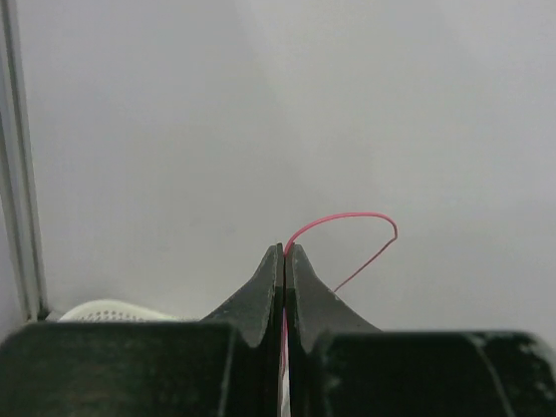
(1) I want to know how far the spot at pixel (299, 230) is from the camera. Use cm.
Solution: 50.5 centimeters
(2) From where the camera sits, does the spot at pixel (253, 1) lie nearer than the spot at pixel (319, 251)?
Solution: yes
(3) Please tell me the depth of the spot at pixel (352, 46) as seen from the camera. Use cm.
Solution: 38.4 centimeters
